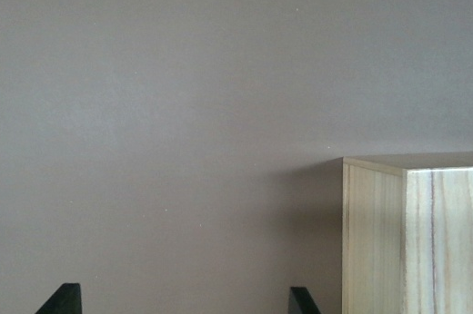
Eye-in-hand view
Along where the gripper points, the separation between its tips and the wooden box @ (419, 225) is 9 inches.
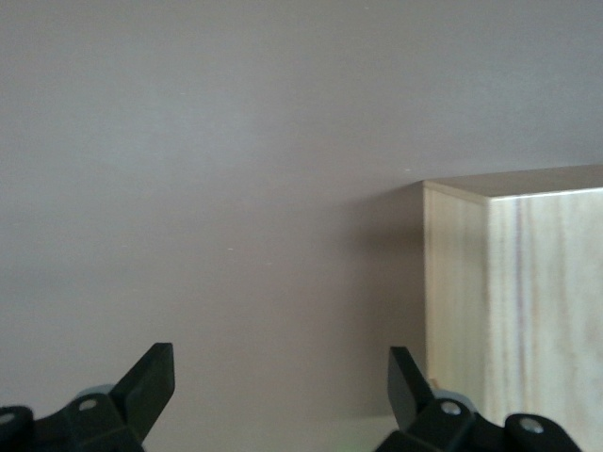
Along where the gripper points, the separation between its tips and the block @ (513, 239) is 8 inches.
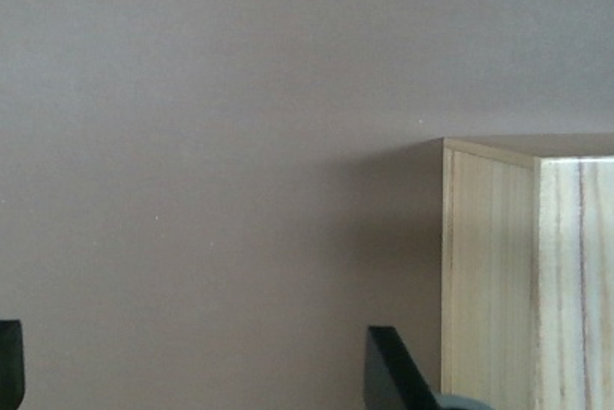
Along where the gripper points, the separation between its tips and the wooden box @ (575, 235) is 10 inches.
